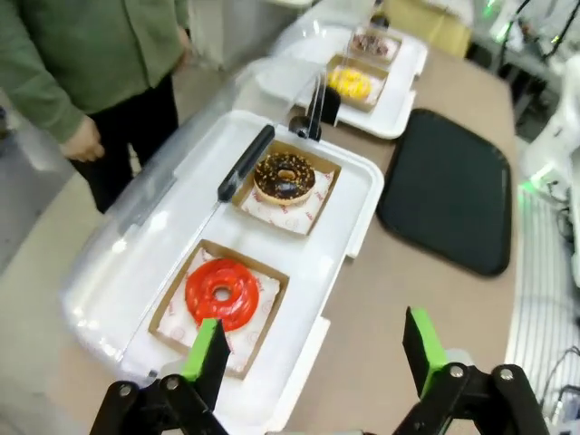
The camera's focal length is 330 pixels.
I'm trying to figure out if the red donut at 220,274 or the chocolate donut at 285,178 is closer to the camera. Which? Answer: the red donut
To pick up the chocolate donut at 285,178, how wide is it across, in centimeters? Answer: 9.1 cm
